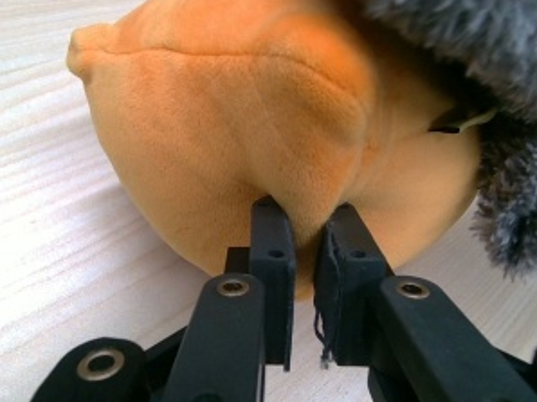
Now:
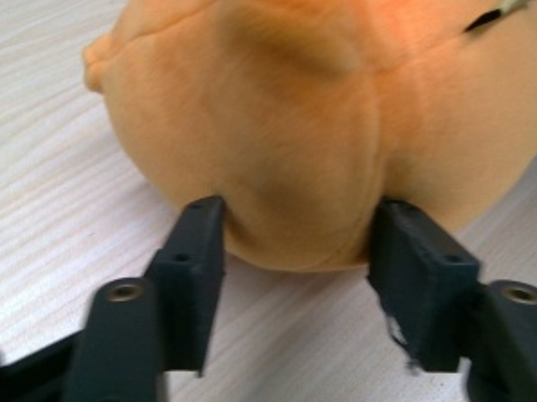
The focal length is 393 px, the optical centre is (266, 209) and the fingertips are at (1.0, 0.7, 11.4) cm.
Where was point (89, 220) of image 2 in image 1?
[32, 208]
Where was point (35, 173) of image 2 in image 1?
out of view
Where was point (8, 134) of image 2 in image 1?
out of view
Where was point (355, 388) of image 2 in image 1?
[273, 392]
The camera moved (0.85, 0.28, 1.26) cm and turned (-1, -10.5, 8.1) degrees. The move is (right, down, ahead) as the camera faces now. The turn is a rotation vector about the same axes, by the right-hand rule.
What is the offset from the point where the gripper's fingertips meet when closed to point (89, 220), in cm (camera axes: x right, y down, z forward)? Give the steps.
Same point in image 1: (32, 208)
Lens distortion: small
With the camera's turn undone = (32, 208) rotated by (1, 10.5, -8.1) degrees = (122, 227)
Parallax in x = 122 - 89 = 33 px
Pixels from centre = 122 - 266 = -144 px
Depth = (focal length * move right - pixels from centre * move ahead) / parallax = (393 * 0.85 - (-144) * 1.26) / 33 = (334.05 - (-181.44)) / 33 = 515.49 / 33 = 15.6 cm
Right of the camera = (x - centre x) * depth / focal length = (89 - 266) * 15.6 / 393 = -7.0 cm
Down from the camera = (y - centre y) * depth / focal length = (220 - 209) * 15.6 / 393 = 0.4 cm
Offset = (right, down, depth) - fingertips = (-7.0, 0.4, 15.6) - (1.0, 0.7, 11.4) = (-8.0, -0.3, 4.2) cm
Between the fingers? no
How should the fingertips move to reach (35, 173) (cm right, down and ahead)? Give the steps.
Same point in image 1: out of view, so can't triangulate
Estimated depth: about 17.2 cm
Right of the camera = (x - centre x) * depth / focal length = (35 - 266) * 17.2 / 393 = -10.1 cm
Down from the camera = (y - centre y) * depth / focal length = (173 - 209) * 17.2 / 393 = -1.6 cm
Offset = (right, down, depth) - fingertips = (-10.1, -1.6, 17.2) - (1.0, 0.7, 11.4) = (-11.1, -2.3, 5.8) cm
Between the fingers? no
